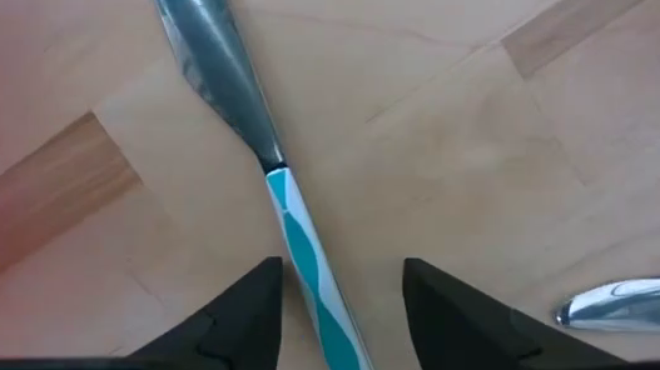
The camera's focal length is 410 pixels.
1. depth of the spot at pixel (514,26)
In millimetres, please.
Roughly 103 millimetres.
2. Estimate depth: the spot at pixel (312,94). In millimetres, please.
It's roughly 103 millimetres from the lens.
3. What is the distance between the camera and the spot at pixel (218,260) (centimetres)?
About 11 centimetres from the camera.
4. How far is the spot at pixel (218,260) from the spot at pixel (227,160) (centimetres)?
Looks like 3 centimetres.
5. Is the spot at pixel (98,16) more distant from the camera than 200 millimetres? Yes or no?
no
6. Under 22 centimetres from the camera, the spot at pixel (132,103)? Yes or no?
yes
